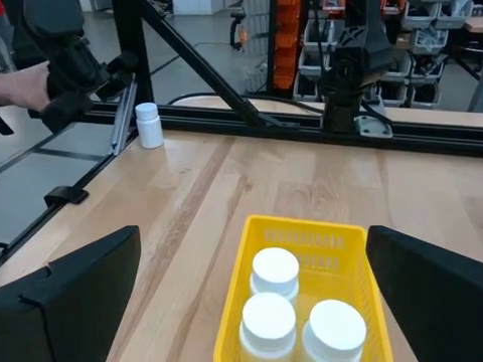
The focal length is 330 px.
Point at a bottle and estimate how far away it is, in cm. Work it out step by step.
Position in the image: (149, 126)
Edges: (145, 102), (152, 148)
Span in pixels = sqrt((152 - 145)**2 + (148 - 102)**2) = 47 px
Real span ~ 7.8 cm
Depth = focal length * real span / span in pixels = 330 * 7.8 / 47 = 54.8 cm
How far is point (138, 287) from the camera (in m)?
0.329
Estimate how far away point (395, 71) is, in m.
1.881
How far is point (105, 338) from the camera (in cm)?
8.3
